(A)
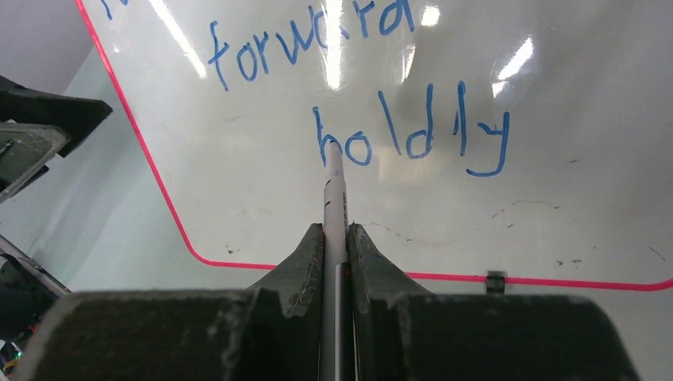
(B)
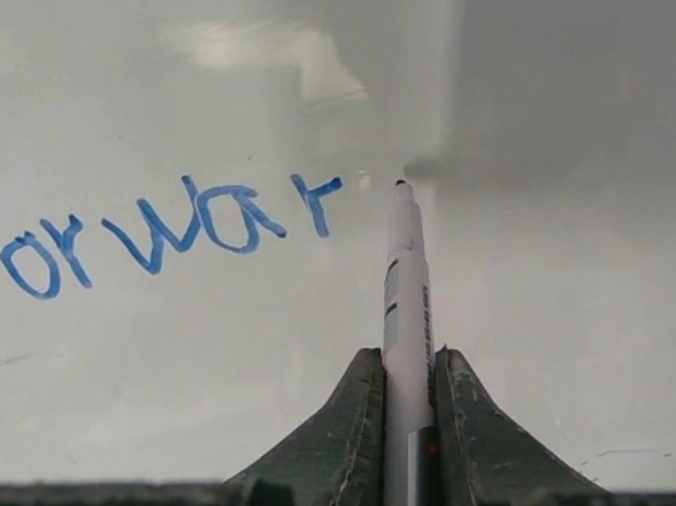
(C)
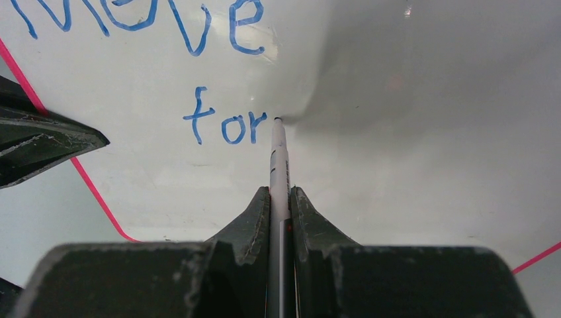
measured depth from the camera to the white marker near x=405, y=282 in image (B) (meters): 0.145
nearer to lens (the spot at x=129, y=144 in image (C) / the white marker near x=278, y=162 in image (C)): white marker near x=278, y=162 in image (C)
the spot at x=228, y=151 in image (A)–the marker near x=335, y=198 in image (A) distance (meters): 0.185
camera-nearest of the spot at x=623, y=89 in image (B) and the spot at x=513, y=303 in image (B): spot at x=623, y=89 in image (B)
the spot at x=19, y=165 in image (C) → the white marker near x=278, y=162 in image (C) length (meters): 0.195
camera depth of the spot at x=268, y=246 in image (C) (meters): 0.097
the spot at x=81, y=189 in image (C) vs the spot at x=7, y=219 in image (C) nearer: spot at x=81, y=189 in image (C)
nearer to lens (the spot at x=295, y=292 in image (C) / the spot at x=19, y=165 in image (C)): spot at x=295, y=292 in image (C)
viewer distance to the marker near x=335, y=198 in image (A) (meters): 0.139
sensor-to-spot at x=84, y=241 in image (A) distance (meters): 0.469
